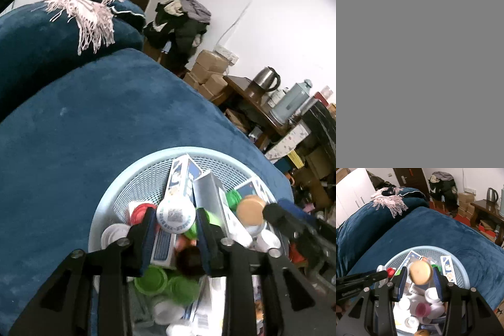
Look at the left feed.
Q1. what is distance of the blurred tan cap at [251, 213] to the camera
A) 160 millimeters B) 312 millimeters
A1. A

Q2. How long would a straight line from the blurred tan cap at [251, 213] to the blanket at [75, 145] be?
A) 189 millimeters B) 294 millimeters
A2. B

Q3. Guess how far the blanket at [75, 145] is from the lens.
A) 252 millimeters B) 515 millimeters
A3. A

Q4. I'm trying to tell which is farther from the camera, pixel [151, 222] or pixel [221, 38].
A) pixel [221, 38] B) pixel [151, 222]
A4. A

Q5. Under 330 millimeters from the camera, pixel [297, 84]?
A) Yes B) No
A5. B

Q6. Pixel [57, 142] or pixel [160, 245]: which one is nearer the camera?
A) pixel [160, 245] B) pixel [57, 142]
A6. A

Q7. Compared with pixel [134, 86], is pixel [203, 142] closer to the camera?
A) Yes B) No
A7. A

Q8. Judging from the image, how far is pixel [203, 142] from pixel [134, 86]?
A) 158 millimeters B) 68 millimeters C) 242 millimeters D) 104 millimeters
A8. C

